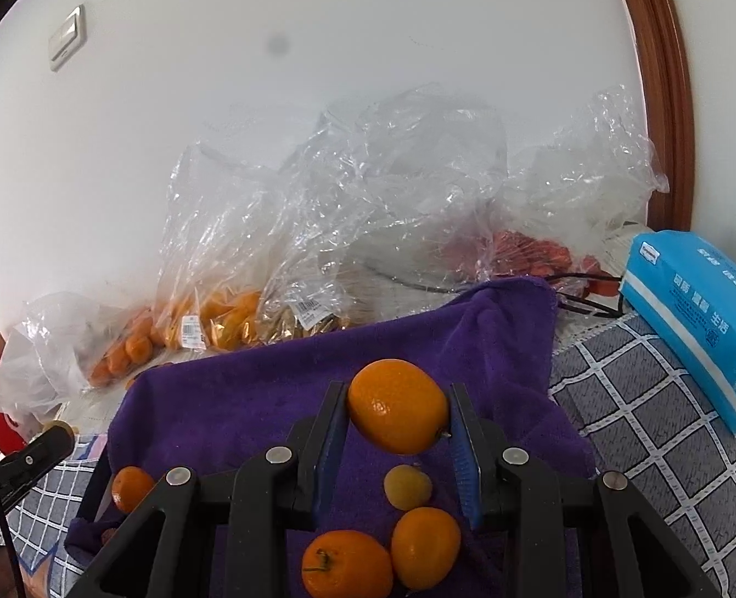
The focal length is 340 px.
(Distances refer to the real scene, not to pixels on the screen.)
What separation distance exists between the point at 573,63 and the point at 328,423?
452mm

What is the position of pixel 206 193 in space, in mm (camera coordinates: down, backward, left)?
(-106, -302, 164)

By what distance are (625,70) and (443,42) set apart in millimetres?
255

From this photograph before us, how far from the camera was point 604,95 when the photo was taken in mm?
238

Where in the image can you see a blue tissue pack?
(714, 322)

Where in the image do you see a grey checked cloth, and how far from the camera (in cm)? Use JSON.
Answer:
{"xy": [664, 454], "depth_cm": 11.6}

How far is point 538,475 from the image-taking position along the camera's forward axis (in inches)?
2.49

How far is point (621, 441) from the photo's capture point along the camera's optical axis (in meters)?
0.141

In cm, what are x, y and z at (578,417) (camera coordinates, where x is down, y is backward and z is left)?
(7.2, -16.7, -12.6)

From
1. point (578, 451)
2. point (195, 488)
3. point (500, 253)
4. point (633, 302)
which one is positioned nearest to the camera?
point (195, 488)

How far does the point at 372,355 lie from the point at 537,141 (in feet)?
1.023

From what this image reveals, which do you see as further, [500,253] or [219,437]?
[500,253]

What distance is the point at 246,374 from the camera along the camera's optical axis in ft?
0.874

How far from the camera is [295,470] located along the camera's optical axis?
0.241 ft

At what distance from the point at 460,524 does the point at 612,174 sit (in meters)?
0.331

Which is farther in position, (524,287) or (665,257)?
(524,287)

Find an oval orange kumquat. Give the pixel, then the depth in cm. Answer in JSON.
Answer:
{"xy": [397, 406], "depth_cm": 10.0}

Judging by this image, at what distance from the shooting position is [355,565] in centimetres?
10.7

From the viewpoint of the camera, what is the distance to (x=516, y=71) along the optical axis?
295mm

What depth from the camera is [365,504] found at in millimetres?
163

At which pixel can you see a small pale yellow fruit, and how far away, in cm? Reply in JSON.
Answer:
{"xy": [408, 487], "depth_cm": 14.9}
